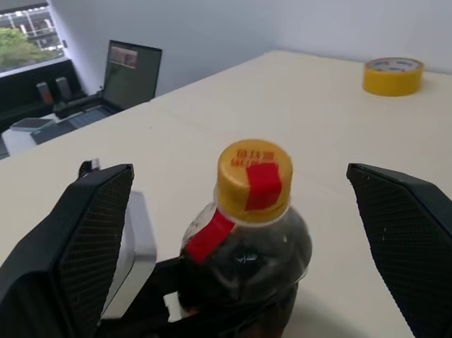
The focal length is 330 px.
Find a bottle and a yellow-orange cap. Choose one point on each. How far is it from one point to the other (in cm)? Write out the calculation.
Bottle: at (247, 246), depth ≈ 14.1 cm
Yellow-orange cap: at (254, 167), depth ≈ 12.5 cm
Offset across the image ≈ 3.6 cm
Depth offset = 14.1 - 12.5 = 1.6 cm
Distance = √(offset across the image² + depth offset²) = √(3.6² + 1.6²) = 3.9 cm
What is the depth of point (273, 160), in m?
0.13
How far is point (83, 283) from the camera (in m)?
0.07
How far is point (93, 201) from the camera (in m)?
0.07
